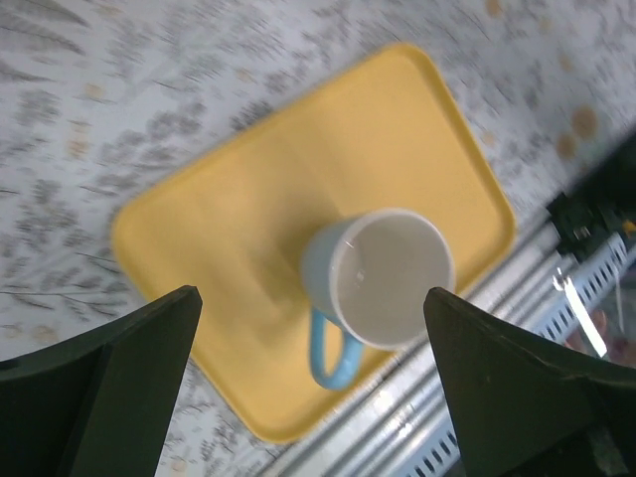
Comparing pixel (422, 382) and the light blue cup located at (378, 278), the more distant object is pixel (422, 382).
Comparing pixel (548, 171) and pixel (277, 159), the more distant object is pixel (548, 171).
Comparing pixel (535, 371) and the yellow tray located at (229, 229), the more distant object is the yellow tray located at (229, 229).
Comparing pixel (256, 49) and pixel (58, 157), the more distant object is pixel (256, 49).
In camera coordinates, pixel (242, 332) has a depth of 30 cm.
